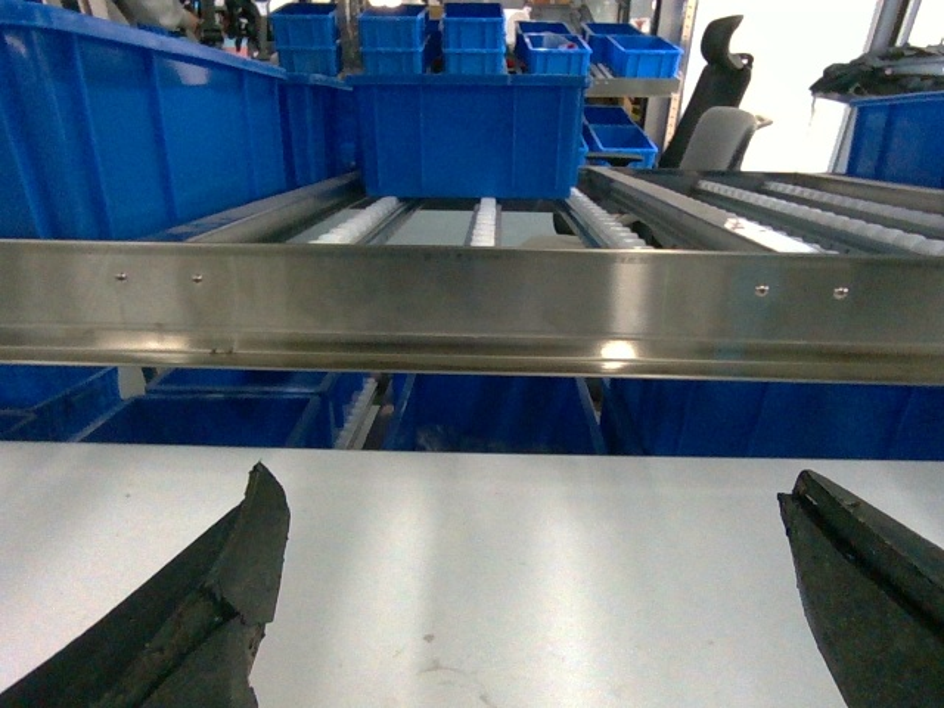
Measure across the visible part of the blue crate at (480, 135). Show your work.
Actual size ≈ 31.6 cm
Opposite edges: (359, 134), (578, 137)
Apparent size = √((578 − 359)² + (137 − 134)²) = 219 px
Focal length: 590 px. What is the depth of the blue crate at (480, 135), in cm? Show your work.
Depth = focal length × actual size ÷ apparent size = 590 × 31.6 ÷ 219 = 85.1 cm
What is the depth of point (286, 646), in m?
0.347
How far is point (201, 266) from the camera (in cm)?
42.6
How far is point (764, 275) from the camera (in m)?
0.425
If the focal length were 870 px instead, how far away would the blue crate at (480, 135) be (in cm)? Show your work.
Depth = focal length × actual size ÷ apparent size = 870 × 31.6 ÷ 219 = 125.5 cm
